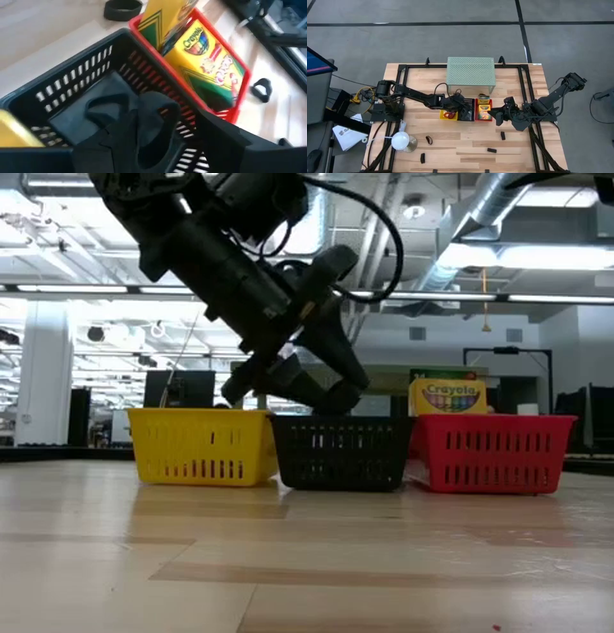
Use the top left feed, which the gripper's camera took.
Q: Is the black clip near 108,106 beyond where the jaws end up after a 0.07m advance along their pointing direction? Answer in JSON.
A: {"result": false}
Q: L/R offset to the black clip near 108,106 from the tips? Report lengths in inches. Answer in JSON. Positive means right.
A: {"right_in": -2.4}
